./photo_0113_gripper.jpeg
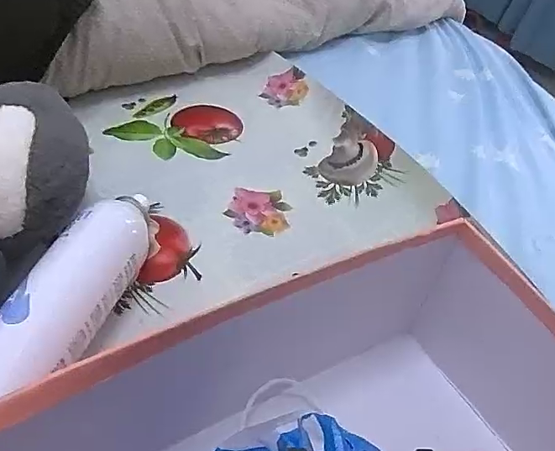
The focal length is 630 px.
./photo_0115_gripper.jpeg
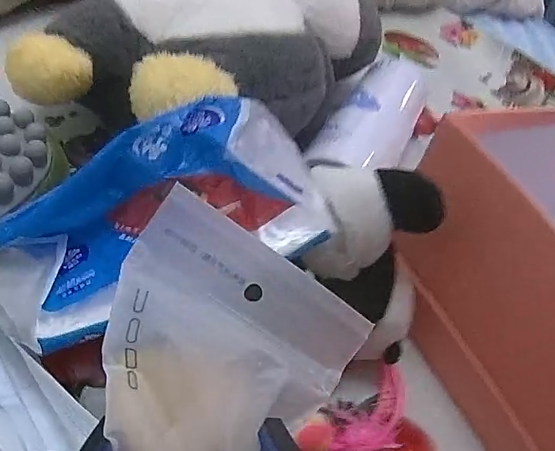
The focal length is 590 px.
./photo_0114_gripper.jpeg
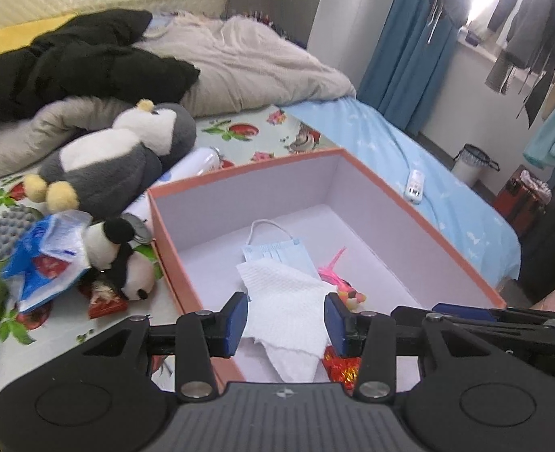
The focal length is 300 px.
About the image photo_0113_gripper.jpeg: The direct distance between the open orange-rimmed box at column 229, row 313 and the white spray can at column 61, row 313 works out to 12.2 centimeters.
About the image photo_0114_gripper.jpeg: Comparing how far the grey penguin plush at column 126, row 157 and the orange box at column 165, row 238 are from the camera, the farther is the grey penguin plush.
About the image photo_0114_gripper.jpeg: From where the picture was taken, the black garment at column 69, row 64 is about 44.3 centimeters away.
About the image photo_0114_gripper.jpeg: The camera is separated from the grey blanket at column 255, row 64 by 82.4 centimeters.
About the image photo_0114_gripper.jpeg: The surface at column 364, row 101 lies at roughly 241.5 centimeters from the camera.
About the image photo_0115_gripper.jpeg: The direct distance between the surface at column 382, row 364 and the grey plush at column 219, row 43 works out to 20.4 centimeters.
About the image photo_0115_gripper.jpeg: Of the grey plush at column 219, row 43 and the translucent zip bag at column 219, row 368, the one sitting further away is the grey plush.
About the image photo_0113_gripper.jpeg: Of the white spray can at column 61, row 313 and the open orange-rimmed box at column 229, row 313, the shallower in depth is the open orange-rimmed box.
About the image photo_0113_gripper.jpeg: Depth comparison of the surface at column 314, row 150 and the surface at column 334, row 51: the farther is the surface at column 334, row 51.
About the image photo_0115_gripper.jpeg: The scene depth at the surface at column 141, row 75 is 29.9 centimeters.
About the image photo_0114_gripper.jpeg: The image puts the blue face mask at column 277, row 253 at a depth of 43.3 centimeters.
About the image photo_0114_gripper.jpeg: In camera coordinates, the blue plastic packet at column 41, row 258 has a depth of 27.4 centimeters.
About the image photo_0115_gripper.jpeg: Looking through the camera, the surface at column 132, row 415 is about 14.4 centimeters away.
